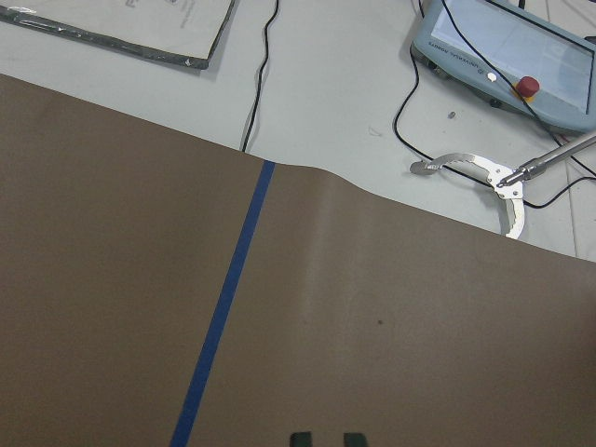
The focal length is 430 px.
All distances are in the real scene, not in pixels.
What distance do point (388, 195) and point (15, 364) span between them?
0.407 meters

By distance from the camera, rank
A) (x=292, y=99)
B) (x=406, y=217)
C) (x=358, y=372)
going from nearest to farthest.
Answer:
(x=358, y=372)
(x=406, y=217)
(x=292, y=99)

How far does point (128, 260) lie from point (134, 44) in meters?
0.354

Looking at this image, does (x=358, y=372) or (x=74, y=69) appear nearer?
(x=358, y=372)

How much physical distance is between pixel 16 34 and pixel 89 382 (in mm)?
459

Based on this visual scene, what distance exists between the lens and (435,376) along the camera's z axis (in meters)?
0.329

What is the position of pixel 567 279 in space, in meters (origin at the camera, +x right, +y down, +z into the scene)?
(0.248, 0.050, 0.398)

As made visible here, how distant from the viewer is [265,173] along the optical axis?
14.83 inches

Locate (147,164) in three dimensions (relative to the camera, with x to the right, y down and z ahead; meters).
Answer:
(-0.124, -0.051, 0.355)

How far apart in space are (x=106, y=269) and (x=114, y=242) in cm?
2.1

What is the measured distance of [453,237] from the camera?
1.282 feet

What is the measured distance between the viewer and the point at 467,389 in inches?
12.97

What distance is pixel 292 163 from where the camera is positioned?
20.46 inches

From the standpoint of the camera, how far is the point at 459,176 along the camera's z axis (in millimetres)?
566

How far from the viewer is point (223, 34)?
594 mm

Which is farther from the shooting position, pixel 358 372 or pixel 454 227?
pixel 454 227

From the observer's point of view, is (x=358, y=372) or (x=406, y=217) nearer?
(x=358, y=372)

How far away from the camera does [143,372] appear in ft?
0.936

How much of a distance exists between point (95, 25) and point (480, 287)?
1.786 feet

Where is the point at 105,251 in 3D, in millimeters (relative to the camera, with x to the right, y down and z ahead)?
(-140, 19, 315)

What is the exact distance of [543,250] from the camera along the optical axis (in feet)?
1.337

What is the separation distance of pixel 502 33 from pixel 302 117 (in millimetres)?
372

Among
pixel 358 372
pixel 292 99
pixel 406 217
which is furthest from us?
pixel 292 99
